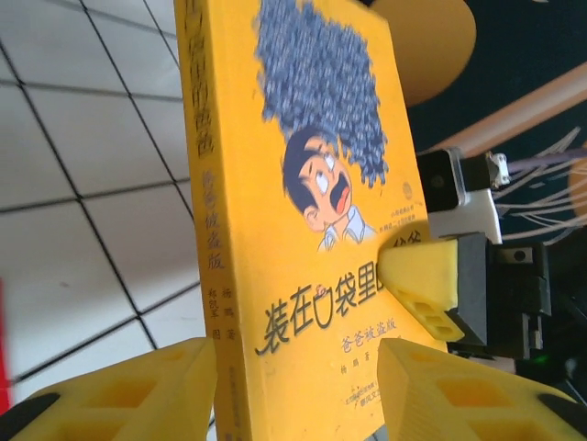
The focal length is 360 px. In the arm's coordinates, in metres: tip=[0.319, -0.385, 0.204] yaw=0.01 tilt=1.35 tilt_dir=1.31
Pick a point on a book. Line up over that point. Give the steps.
Book: pixel (304, 172)
Where the gripper would land: (245, 373)
Gap right in the picture ≈ -0.002 m
Gap up in the picture ≈ 0.068 m
Picture right, in the arm's axes = (cos(yaw), sin(yaw)) = (cos(0.01), sin(0.01)) = (1.000, 0.010)
Picture up, in the arm's axes = (-sin(yaw), cos(yaw)) = (-0.010, 1.000)
Move = gap right × picture right + gap up × picture up = -0.002 × (1.000, 0.010) + 0.068 × (-0.010, 1.000) = (-0.003, 0.068) m
Goal = tip + move = (0.319, -0.385) + (-0.003, 0.068) = (0.316, -0.317) m
Length of the move = √((-0.003)² + 0.068²) = 0.068 m
Lined up already (within 0.02 m)? 0.068 ≥ 0.02, so no
